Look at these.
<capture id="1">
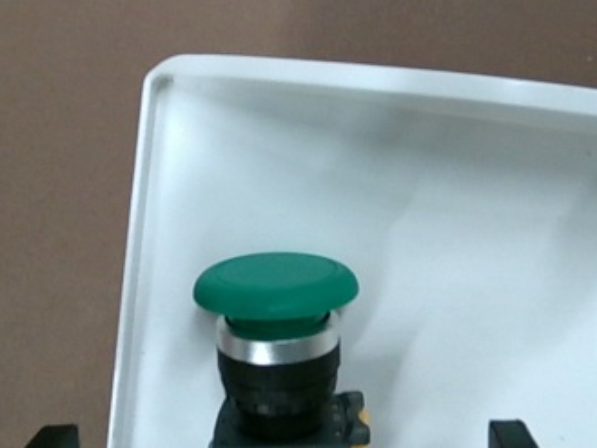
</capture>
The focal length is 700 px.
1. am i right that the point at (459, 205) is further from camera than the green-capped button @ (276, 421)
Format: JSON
{"value": true}
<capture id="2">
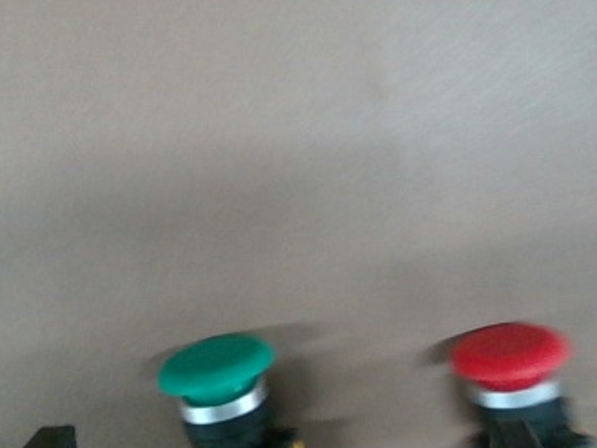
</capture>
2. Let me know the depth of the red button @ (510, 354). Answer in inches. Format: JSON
{"value_in": 9.1}
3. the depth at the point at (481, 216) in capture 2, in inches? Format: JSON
{"value_in": 9.7}
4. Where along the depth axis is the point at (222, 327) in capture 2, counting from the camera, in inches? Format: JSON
{"value_in": 10.0}
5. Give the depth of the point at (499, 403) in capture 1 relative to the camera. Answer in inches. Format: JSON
{"value_in": 8.3}
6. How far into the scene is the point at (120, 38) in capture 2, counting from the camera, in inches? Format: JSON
{"value_in": 9.6}
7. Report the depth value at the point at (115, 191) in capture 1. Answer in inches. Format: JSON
{"value_in": 10.5}
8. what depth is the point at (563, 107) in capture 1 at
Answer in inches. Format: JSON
{"value_in": 5.2}
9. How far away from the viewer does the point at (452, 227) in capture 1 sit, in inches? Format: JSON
{"value_in": 7.9}
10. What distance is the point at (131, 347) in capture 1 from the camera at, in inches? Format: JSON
{"value_in": 7.4}
